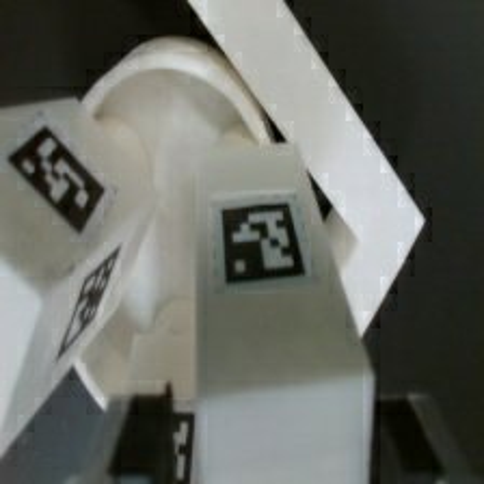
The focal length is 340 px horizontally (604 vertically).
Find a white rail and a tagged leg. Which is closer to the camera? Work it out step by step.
White rail: pixel (325, 130), depth ≈ 13.1 cm
Tagged leg: pixel (264, 281), depth ≈ 8.0 cm
Depths: 8.0 < 13.1
Closer to the camera: tagged leg
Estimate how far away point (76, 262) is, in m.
0.084
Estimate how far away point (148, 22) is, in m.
0.147
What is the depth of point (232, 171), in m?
0.108
